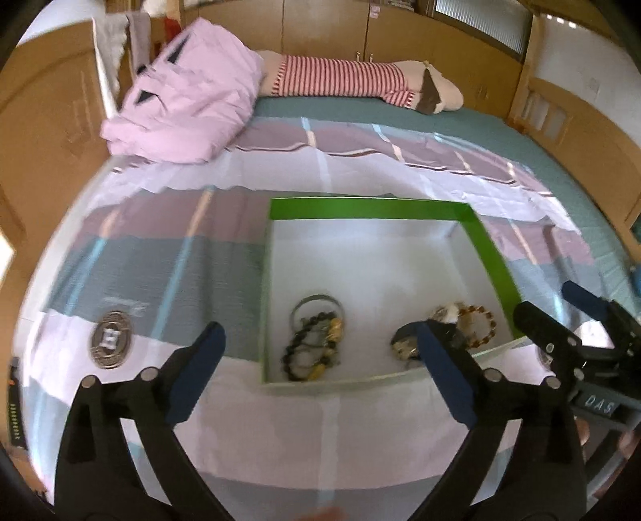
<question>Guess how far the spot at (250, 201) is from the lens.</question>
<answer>From where the picture was taken, the spot at (250, 201) is about 0.376 m away.</answer>
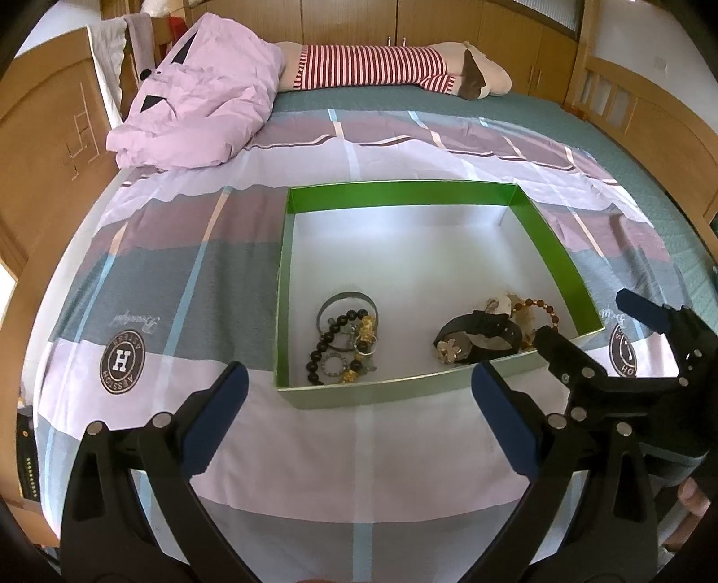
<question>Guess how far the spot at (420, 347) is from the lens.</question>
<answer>From where the picture was taken, the spot at (420, 347) is about 0.243 m away.</answer>
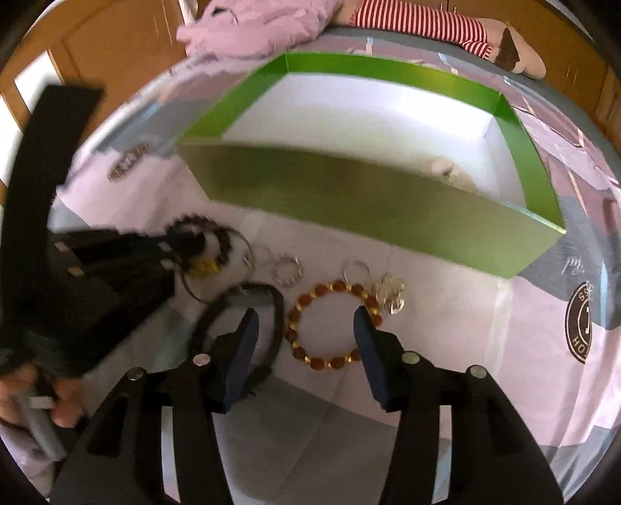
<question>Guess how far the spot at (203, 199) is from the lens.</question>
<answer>From where the picture was taken, the spot at (203, 199) is about 0.205 m away.</answer>
